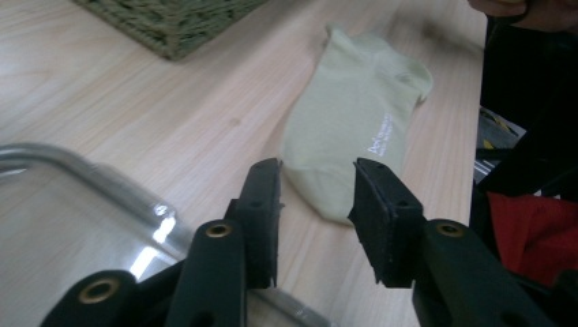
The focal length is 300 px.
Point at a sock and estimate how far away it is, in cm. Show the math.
Pixel: (353, 116)
Edges: (297, 101), (404, 151)
Span in pixels = sqrt((404 - 297)**2 + (151 - 101)**2) = 118 px
Real span ~ 7.9 cm
Depth = focal length * real span / span in pixels = 300 * 7.9 / 118 = 20.1 cm
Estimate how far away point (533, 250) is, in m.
0.247
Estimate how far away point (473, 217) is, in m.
0.271
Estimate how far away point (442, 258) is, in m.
0.061
